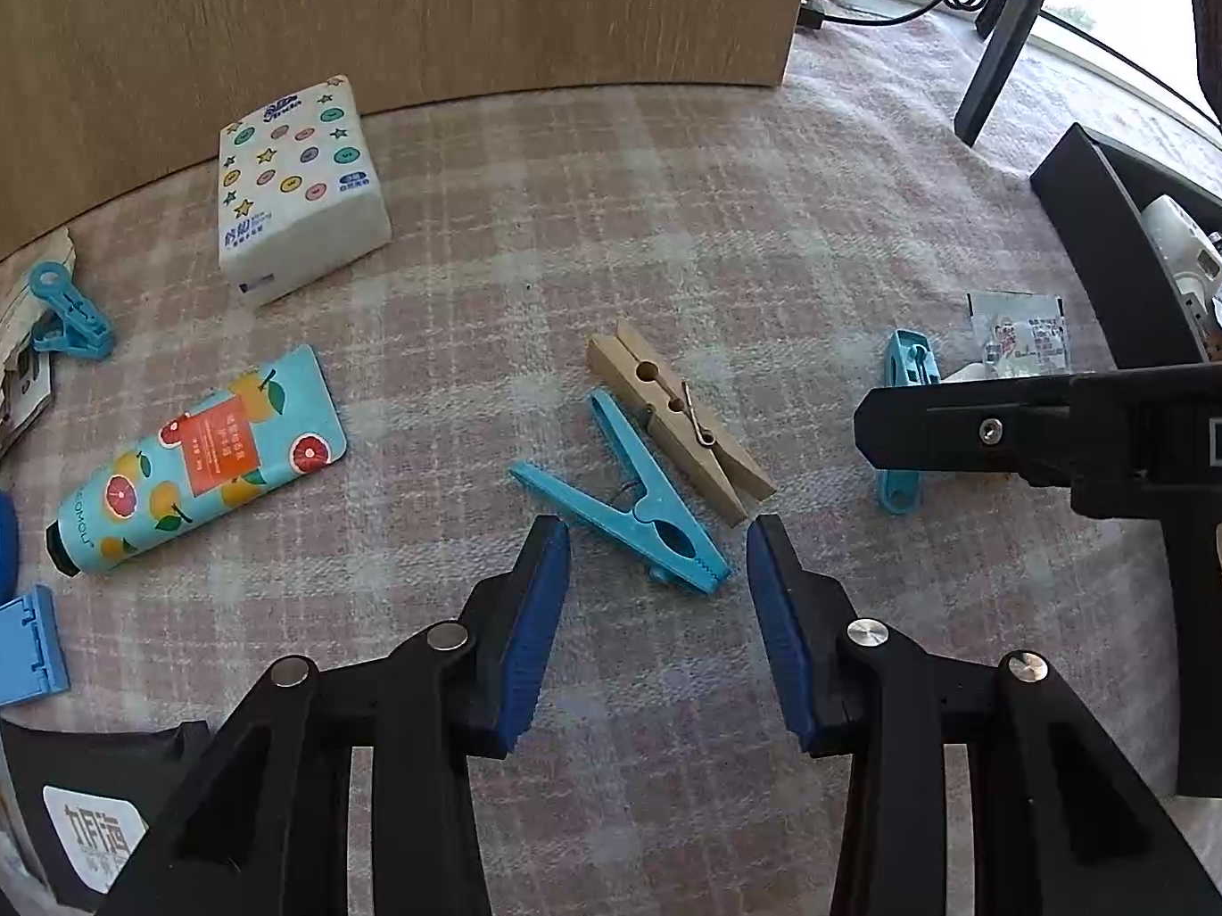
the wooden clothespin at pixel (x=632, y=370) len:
2.0 in.
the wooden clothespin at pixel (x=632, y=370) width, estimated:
0.6 in.
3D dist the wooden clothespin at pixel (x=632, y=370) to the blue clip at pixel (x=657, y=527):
1.5 in.
